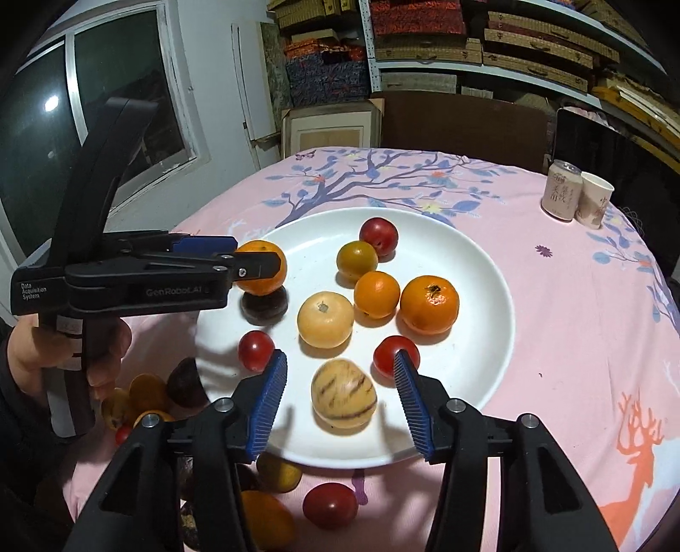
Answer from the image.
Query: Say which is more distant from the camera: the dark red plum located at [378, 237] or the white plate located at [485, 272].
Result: the dark red plum
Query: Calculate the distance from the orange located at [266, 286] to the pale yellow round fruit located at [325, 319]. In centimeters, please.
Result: 5.7 cm
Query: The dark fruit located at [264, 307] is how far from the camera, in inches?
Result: 8.4 in
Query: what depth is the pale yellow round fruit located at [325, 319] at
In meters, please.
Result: 0.179 m
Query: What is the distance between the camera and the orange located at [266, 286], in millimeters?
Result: 200 mm
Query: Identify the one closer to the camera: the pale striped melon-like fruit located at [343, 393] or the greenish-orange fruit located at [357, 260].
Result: the pale striped melon-like fruit
